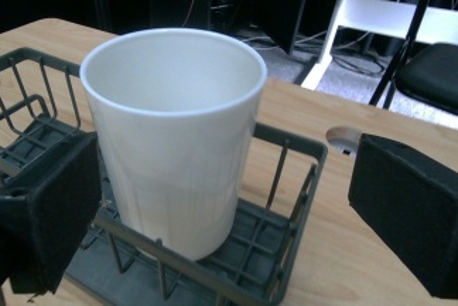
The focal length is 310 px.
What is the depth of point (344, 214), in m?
0.250
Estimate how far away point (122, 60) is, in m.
0.143
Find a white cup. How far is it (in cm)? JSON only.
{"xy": [173, 80], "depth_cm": 15.9}
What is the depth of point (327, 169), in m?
0.289
